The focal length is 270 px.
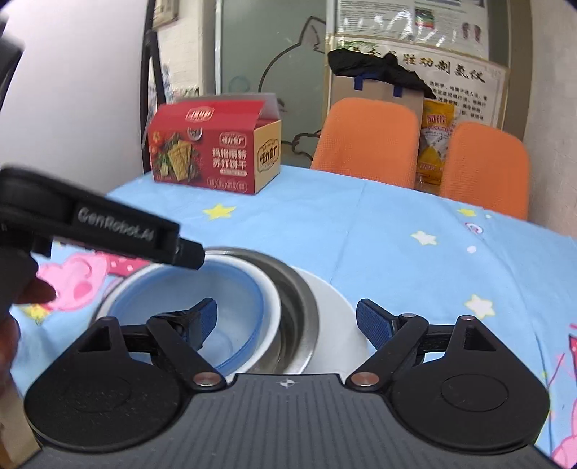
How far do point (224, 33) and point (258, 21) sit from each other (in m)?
0.246

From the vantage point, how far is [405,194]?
17.72 inches

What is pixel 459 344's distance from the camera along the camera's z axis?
2.56 inches

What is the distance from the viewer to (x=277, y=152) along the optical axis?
486 millimetres

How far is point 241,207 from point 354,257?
185 mm

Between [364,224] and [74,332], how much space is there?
0.364 meters

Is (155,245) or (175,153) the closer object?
(155,245)

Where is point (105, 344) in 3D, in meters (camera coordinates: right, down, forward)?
(-0.061, 0.036, 0.069)

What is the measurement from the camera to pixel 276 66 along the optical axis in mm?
1304

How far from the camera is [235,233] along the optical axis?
0.328m

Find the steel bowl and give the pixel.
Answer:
[299, 299]

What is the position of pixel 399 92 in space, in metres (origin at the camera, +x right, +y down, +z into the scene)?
(0.468, -0.605, 0.960)

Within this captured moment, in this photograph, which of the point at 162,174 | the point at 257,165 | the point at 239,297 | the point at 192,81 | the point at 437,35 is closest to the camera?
the point at 239,297

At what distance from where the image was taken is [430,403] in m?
0.044

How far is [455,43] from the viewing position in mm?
838

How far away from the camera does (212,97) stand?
0.438m

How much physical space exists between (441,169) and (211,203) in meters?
1.073

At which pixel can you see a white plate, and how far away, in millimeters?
[335,307], 172 millimeters

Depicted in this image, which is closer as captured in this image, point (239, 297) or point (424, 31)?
point (239, 297)
